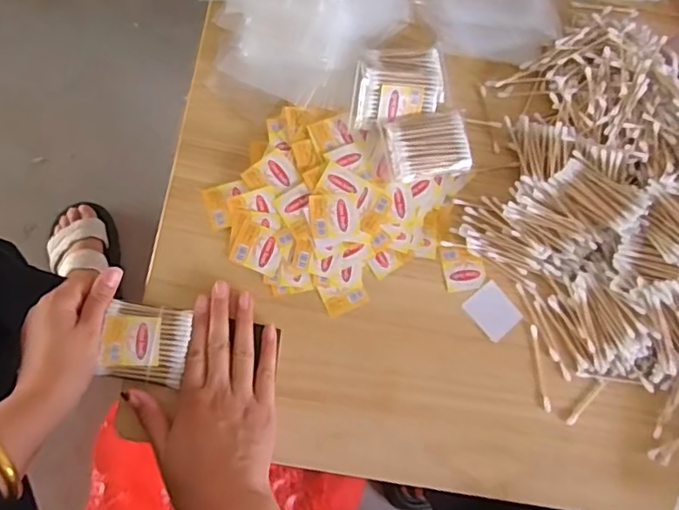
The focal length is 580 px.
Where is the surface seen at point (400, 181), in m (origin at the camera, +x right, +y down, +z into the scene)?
(0.052, -0.067, 0.527)

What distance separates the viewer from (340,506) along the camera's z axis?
0.806 meters

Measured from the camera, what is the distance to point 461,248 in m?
0.544

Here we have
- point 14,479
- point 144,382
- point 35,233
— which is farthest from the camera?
point 35,233

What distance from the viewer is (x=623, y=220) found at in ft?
1.749

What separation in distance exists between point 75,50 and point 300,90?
698 millimetres

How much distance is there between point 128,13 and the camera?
1.040 meters

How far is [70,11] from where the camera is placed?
3.342 ft

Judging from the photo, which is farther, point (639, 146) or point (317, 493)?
point (317, 493)

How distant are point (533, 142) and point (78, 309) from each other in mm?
438

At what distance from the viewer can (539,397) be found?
53.3cm

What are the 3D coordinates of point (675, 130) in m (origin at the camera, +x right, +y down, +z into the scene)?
(0.312, -0.120, 0.581)

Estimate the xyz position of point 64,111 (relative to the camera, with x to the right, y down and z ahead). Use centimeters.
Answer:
(-50.3, -26.1, 98.1)

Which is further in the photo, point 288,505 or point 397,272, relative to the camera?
point 288,505

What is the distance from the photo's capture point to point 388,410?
19.68 inches

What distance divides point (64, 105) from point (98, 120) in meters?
0.067

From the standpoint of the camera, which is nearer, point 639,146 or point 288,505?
point 639,146

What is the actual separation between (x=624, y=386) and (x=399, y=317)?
0.202 m

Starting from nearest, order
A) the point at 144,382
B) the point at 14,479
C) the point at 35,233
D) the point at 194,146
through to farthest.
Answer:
the point at 14,479 < the point at 144,382 < the point at 194,146 < the point at 35,233

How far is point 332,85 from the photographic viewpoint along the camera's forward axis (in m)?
0.525

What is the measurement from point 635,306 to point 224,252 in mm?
355

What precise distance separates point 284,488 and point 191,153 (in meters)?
0.493

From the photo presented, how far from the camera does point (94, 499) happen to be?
0.639 meters
